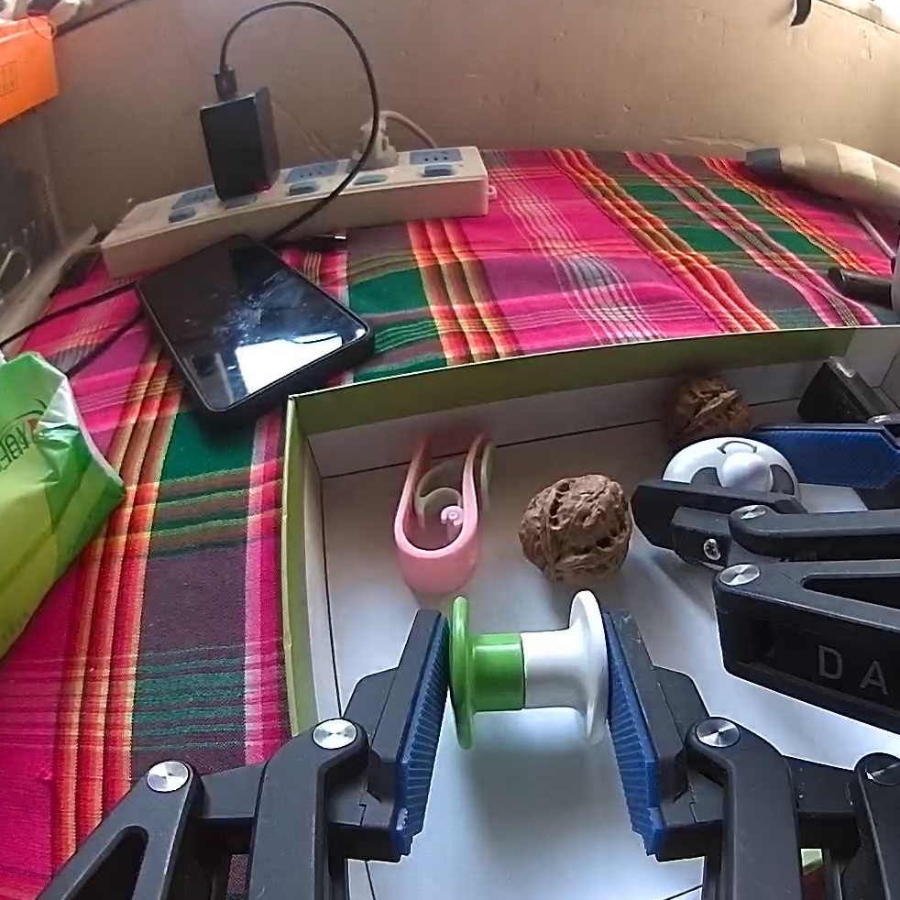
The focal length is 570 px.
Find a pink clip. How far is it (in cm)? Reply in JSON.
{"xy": [436, 522], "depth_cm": 14.9}
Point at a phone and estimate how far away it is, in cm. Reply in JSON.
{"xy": [247, 332], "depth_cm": 21.4}
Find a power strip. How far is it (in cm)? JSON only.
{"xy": [431, 183], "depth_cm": 29.3}
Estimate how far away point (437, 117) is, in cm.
40.3
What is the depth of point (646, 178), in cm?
38.1
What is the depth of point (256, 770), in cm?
7.3
